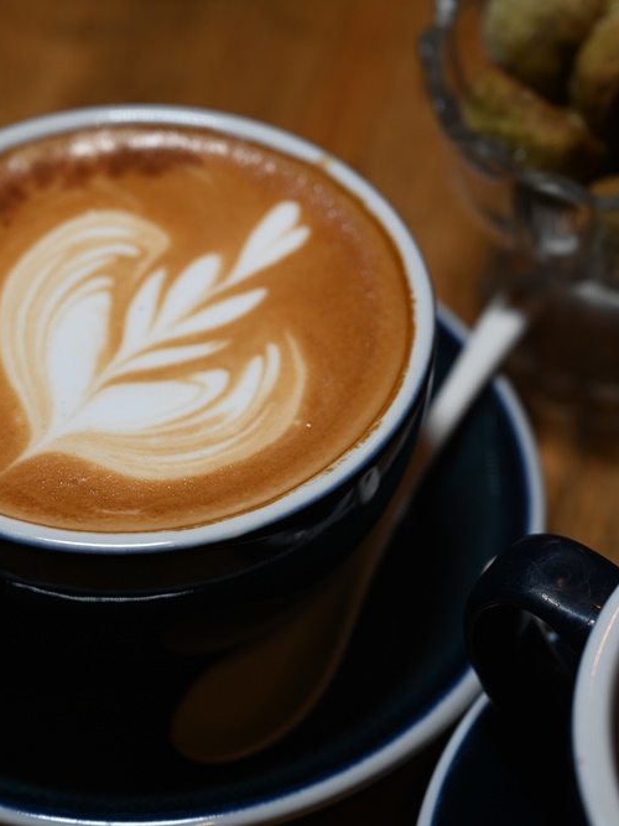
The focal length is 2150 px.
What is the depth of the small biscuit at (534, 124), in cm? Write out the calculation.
Endpoints: (466, 93), (602, 167)
Physical span ≈ 3.0 cm
Span in pixels = √((602 - 466)² + (167 - 93)²) = 155 px
Depth = focal length × physical span / span in pixels = 2150 × 3.0 / 155 = 41.6 cm
